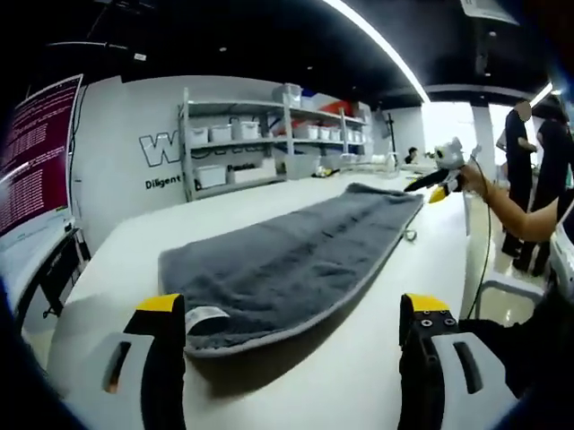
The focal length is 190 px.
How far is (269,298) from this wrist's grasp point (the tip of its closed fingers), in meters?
0.089

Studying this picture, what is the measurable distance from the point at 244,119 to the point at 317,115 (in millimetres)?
1397

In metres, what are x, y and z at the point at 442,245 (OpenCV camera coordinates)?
(0.268, 0.054, 0.254)

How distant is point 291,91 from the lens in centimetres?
266.3

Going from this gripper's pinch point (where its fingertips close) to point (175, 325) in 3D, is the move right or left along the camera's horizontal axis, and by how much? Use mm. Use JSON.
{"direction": "left", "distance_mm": 60}

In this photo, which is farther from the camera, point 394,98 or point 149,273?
point 394,98

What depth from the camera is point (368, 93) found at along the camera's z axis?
406.7 cm

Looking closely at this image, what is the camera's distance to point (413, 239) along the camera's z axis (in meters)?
0.292

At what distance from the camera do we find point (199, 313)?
16.4cm

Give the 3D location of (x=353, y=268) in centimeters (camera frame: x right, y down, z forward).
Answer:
(8.4, 7.2, 23.9)

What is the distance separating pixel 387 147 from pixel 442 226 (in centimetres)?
572.7

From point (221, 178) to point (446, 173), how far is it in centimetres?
246.1

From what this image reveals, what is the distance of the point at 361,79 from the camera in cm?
325.2

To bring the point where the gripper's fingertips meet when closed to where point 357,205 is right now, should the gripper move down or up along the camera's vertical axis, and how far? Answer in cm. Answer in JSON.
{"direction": "up", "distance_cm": 7.6}

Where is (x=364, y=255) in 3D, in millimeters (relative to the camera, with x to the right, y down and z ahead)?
(111, 62, 267)

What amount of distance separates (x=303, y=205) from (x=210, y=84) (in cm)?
299.5

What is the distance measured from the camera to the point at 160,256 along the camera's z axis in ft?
1.037

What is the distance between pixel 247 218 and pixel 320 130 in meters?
3.145

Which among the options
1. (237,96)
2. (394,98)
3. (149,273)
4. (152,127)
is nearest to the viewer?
(149,273)

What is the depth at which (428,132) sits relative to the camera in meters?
4.447

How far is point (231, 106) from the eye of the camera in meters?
2.231

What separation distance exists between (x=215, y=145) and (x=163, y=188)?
97.1cm

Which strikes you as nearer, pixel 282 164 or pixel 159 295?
pixel 159 295

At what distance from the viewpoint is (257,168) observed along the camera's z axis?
2.686 meters

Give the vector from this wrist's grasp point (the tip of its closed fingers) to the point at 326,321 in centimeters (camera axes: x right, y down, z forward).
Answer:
(3.8, 5.4, 3.8)

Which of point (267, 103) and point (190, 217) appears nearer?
point (190, 217)

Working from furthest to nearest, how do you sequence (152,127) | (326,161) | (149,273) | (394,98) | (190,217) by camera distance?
(394,98)
(326,161)
(152,127)
(190,217)
(149,273)
